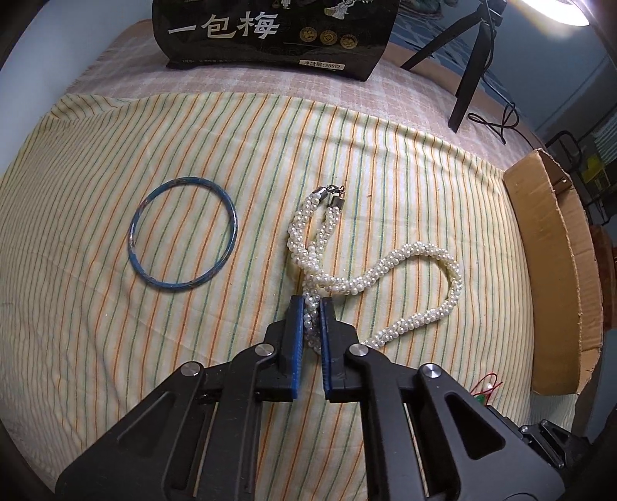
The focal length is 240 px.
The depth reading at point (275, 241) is 132 mm.
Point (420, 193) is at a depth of 163 mm.
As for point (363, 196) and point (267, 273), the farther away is point (363, 196).
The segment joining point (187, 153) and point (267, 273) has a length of 99 mm.
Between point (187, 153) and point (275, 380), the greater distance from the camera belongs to point (187, 153).
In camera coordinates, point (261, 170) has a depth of 144 mm.
